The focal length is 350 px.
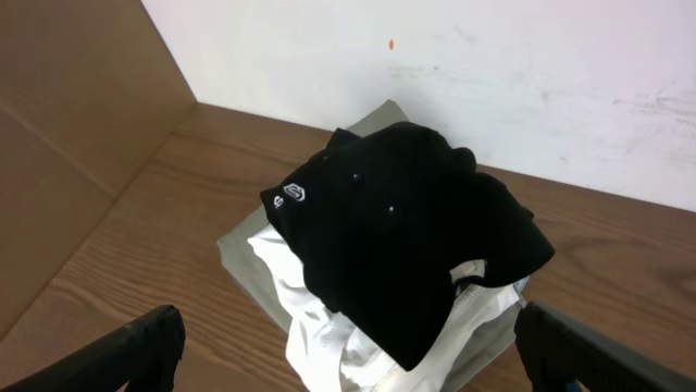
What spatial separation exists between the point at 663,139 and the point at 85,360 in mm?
512

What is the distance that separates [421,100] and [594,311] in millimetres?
316

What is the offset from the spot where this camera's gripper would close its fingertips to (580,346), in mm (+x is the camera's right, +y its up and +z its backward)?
(47, 3, 24)

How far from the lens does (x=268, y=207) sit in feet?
1.115

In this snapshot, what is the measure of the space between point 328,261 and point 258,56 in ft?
1.069

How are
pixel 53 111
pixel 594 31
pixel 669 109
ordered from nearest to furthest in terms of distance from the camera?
pixel 594 31 < pixel 669 109 < pixel 53 111

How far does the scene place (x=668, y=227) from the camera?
0.438m

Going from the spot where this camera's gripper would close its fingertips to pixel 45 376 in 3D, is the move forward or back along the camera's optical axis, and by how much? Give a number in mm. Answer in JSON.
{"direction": "back", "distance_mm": 38}

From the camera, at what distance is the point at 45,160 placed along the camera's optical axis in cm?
40.9

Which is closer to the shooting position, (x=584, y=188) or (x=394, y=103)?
(x=394, y=103)

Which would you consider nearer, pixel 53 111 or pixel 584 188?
pixel 53 111

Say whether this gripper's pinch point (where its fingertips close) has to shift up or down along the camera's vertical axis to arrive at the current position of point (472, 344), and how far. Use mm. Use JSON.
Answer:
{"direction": "down", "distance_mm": 107}

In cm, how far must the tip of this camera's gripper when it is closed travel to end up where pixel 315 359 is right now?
22.6

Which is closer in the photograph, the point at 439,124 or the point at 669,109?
the point at 669,109

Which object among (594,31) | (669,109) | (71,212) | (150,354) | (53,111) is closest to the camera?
(150,354)

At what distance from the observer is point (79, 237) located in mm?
477

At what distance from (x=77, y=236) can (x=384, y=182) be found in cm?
43.4

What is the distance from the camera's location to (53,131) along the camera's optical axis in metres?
0.410

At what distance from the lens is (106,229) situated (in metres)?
0.493

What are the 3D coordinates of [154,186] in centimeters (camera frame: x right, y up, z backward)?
(-29.4, 1.4, -52.8)

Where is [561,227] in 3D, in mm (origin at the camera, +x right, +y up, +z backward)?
(269, -39, -448)

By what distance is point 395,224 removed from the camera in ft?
1.012

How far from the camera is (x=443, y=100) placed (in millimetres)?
443

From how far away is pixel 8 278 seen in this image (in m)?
0.408

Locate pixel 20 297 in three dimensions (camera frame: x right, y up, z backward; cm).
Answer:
(-40.4, -12.4, -42.8)

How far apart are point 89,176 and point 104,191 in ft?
0.113

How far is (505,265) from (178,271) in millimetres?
385
